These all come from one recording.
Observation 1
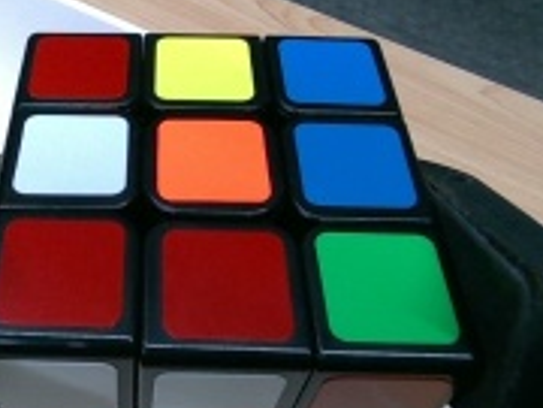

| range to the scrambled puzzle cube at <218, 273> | 8 cm |
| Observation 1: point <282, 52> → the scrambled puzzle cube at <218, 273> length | 4 cm |
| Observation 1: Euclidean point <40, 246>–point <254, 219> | 3 cm |
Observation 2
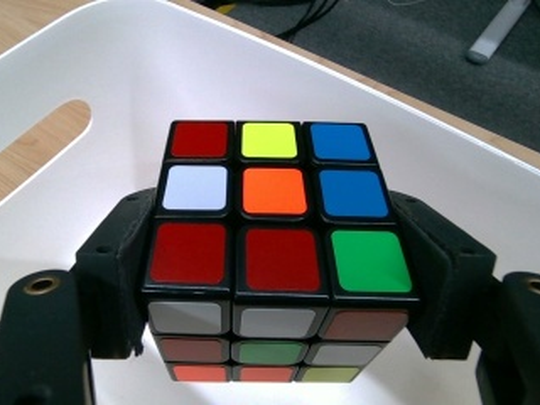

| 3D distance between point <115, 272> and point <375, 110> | 12 cm |
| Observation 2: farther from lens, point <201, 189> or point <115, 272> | Point <201, 189> |
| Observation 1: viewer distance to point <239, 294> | 8 cm |
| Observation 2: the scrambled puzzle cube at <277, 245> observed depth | 8 cm |
